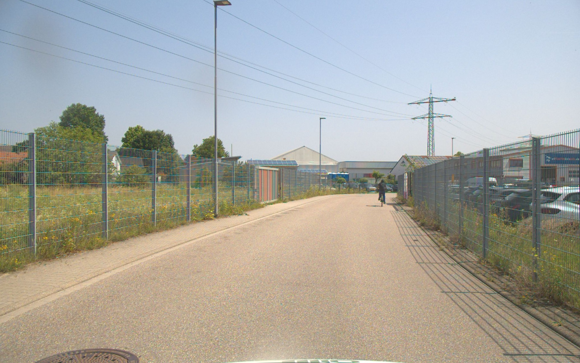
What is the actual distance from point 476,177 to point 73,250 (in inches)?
323

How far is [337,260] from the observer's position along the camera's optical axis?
30.4 ft

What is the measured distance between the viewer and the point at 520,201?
7.66 metres

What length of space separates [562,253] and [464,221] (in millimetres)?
4115

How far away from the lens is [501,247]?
28.4 feet

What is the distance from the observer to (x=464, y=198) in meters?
11.8

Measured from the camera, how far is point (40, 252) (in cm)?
825

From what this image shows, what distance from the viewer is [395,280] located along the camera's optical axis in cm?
759

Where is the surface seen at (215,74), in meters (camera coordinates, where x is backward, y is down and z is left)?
(-17.82, -3.62, 2.90)

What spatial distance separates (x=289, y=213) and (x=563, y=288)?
15631 mm

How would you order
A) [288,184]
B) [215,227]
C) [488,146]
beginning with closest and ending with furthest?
[488,146] < [215,227] < [288,184]

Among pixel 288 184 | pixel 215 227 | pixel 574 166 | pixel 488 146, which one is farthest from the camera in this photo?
pixel 288 184

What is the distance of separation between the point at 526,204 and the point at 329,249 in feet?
14.6

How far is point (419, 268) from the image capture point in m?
8.67

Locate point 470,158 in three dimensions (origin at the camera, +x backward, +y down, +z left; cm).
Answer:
(-1106, -44, -398)

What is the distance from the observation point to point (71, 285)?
6697 mm

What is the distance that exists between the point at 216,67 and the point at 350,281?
40.2ft

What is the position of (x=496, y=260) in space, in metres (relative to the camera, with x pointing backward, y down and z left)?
(-8.79, 1.41, -3.64)

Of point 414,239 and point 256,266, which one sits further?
point 414,239

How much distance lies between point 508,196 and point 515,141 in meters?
0.92

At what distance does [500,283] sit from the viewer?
289 inches

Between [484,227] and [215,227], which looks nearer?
[484,227]

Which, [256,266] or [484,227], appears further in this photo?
[484,227]
